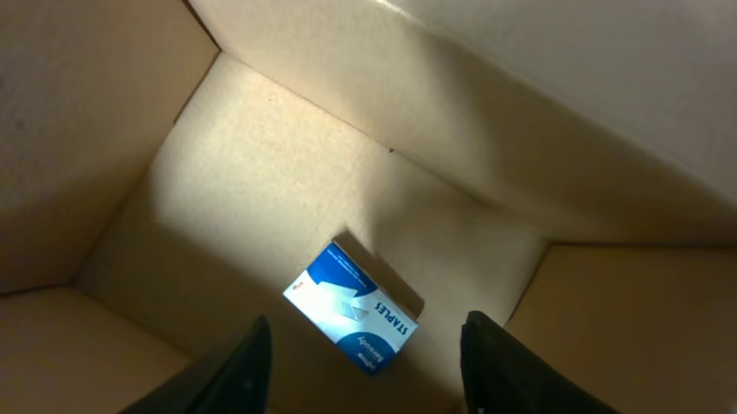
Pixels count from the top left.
Input: What's the depth to point (x=479, y=18)? Measure in centimetres. Digits only.
Output: 8.4
Input: What's the depth to point (x=645, y=260)? Measure in centimetres. Digits only.
Output: 11.6
Input: What's the depth to point (x=319, y=216)? Measure in centimetres. Digits only.
Output: 17.4
Input: What's the depth to point (x=243, y=201)? Measure in centimetres. Digits only.
Output: 17.4
Input: What's the depth to point (x=320, y=299)? Measure in centimetres. Digits only.
Output: 15.2
Input: What's the depth to point (x=409, y=176)? Measure in centimetres. Digits only.
Output: 17.6
Input: What's the range from the camera to point (x=580, y=265)? Measure in centimetres. Digits only.
Output: 14.5
